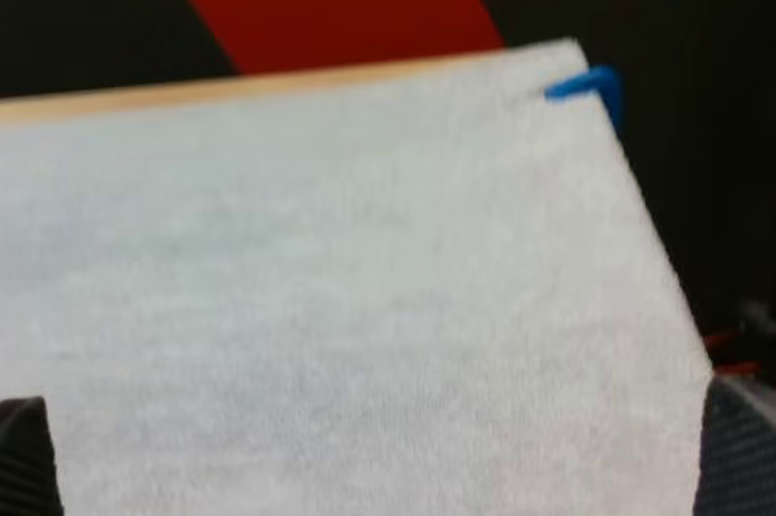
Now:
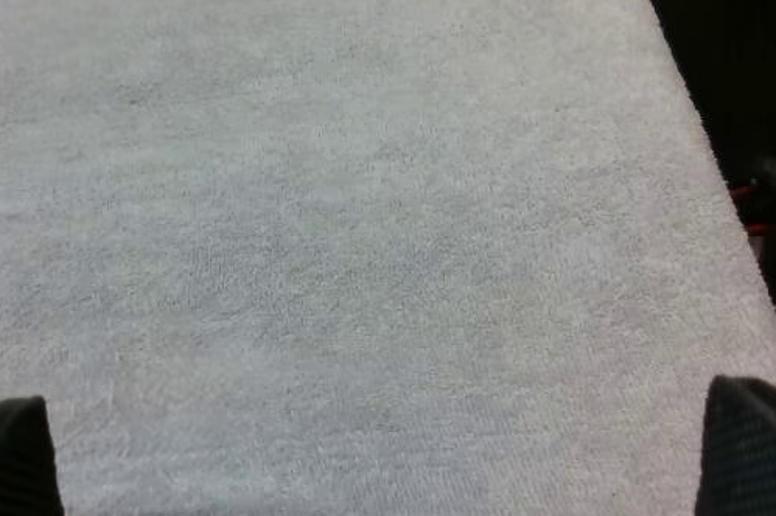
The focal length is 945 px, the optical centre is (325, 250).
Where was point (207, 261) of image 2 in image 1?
[237, 401]
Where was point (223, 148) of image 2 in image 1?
[252, 297]
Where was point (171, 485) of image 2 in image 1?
out of view
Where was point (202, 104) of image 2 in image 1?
[235, 257]
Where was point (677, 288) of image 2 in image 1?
[659, 435]
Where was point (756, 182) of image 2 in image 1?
[744, 326]
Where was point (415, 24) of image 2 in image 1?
[425, 190]
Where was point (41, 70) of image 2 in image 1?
[89, 223]
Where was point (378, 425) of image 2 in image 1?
out of view
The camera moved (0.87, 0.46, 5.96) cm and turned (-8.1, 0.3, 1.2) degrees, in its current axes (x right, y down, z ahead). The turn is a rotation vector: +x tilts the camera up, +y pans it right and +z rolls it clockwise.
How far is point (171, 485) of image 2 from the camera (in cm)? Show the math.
Match in image 1: out of view, so can't triangulate
Estimated depth ≈ 39.1 cm
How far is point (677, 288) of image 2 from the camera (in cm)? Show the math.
Match in image 1: (659, 435)
Lens distortion: small
Corrected for the turn = (659, 435) rotated by (8.1, -0.3, -1.2) degrees = (650, 292)
Disparity in x = 650 − 677 = -27 px
Pixels from centre = 650 − 325 = 325 px
Depth = (focal length × move right − pixels from centre × move ahead) / disparity = (945 × 0.87 − 325 × 5.96) / (-27) = (822.15 − 1937) / (-27) = -1114.85 / (-27) = 41.3 cm
